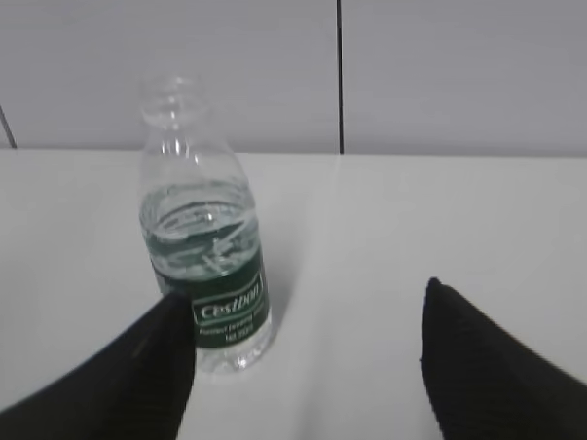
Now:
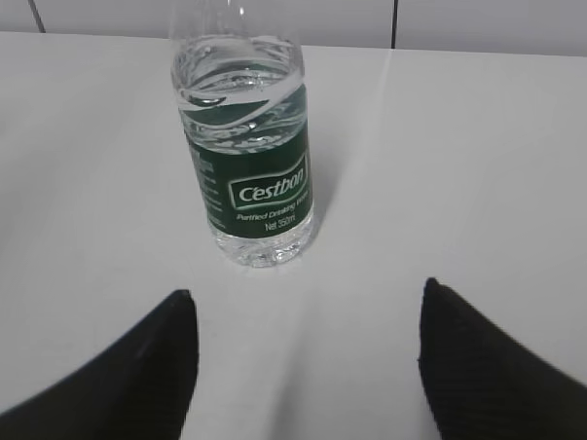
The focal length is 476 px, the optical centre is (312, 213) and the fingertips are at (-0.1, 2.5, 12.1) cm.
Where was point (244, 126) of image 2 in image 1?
[205, 254]
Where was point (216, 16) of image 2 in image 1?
[175, 165]
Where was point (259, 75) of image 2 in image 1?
[218, 210]
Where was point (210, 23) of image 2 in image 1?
[171, 172]
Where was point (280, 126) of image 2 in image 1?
[237, 251]
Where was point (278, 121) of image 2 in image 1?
[235, 247]
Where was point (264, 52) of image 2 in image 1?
[221, 190]
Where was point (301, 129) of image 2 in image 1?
[255, 252]
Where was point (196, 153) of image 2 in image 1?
[161, 280]
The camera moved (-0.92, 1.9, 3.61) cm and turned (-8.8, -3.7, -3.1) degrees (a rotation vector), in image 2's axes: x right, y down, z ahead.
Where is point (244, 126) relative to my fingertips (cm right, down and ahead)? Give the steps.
Match in image 1: (205, 254)
Lens distortion: small
Without the rotation = (205, 254) rotated by (8.8, 3.7, 3.1) degrees = (237, 176)
Disparity in y = 176 - 126 = 50 px
Pixels from centre = 176 - 213 = -37 px
Depth = (focal length * move down - pixels from centre * move ahead) / disparity = (476 * 1.9 - (-37) * 3.61) / 50 = (904.4 - (-133.57)) / 50 = 1037.97 / 50 = 20.8 cm
Right of the camera = (x - centre x) * depth / focal length = (244 - 312) * 20.8 / 476 = -3.0 cm
Down from the camera = (y - centre y) * depth / focal length = (126 - 213) * 20.8 / 476 = -3.8 cm
Offset = (right, down, depth) - fingertips = (-3.0, -3.8, 20.8) - (-0.1, 2.5, 12.1) = (-2.9, -6.3, 8.7) cm
Between the fingers? no
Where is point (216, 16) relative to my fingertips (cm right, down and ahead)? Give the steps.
Match in image 1: (175, 165)
Lens distortion: small
Without the rotation = (175, 165) rotated by (8.8, 3.7, 3.1) degrees = (209, 84)
Disparity in y = 84 - 16 = 68 px
Pixels from centre = 84 - 213 = -129 px
Depth = (focal length * move down - pixels from centre * move ahead) / disparity = (476 * 1.9 - (-129) * 3.61) / 68 = (904.4 - (-465.69)) / 68 = 1370.09 / 68 = 20.1 cm
Right of the camera = (x - centre x) * depth / focal length = (216 - 312) * 20.1 / 476 = -4.1 cm
Down from the camera = (y - centre y) * depth / focal length = (16 - 213) * 20.1 / 476 = -8.3 cm
Offset = (right, down, depth) - fingertips = (-4.1, -8.3, 20.1) - (-0.1, 2.5, 12.1) = (-4.0, -10.8, 8.0) cm
Between the fingers? no
